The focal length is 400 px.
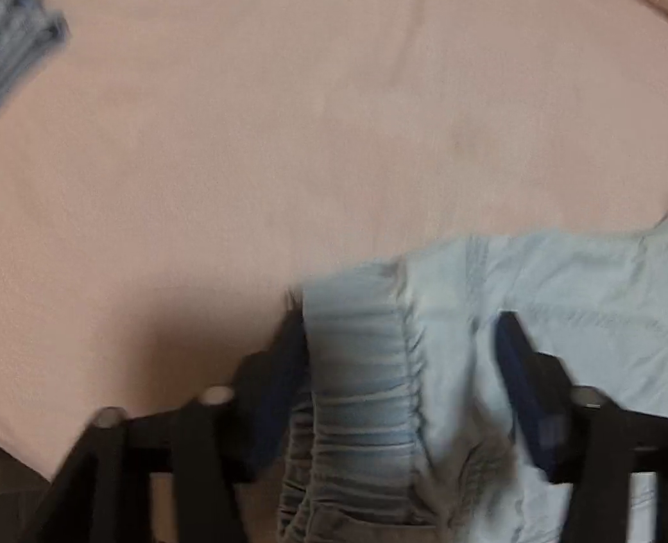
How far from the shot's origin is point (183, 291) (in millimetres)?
161

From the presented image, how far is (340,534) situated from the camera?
0.10 m

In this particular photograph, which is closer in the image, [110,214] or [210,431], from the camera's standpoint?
[210,431]

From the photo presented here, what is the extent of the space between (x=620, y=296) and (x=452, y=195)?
106 mm

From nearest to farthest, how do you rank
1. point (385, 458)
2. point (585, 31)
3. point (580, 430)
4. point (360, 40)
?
point (580, 430)
point (385, 458)
point (360, 40)
point (585, 31)

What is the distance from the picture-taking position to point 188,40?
0.718ft

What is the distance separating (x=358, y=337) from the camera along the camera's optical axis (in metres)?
0.11

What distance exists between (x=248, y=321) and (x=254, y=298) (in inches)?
0.40

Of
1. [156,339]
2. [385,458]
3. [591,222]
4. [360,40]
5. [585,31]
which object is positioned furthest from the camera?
[585,31]

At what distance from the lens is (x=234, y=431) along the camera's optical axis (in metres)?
0.08

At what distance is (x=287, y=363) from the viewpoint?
3.79 inches

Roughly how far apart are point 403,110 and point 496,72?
0.09 m

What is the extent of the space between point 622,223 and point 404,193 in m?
0.15

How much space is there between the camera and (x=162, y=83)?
0.20m

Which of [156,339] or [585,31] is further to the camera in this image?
[585,31]

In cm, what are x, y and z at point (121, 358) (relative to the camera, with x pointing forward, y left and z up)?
(14.7, 9.1, -3.8)

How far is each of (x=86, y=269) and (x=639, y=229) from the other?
0.32 meters

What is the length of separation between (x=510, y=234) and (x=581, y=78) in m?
0.20

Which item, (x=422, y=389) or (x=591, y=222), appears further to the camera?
(x=591, y=222)

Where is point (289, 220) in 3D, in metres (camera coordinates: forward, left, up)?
(0.178, 0.021, 0.023)

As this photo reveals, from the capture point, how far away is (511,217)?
0.630ft

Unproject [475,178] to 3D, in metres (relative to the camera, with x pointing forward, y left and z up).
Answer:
(0.200, -0.076, 0.050)

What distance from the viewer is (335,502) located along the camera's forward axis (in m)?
0.10
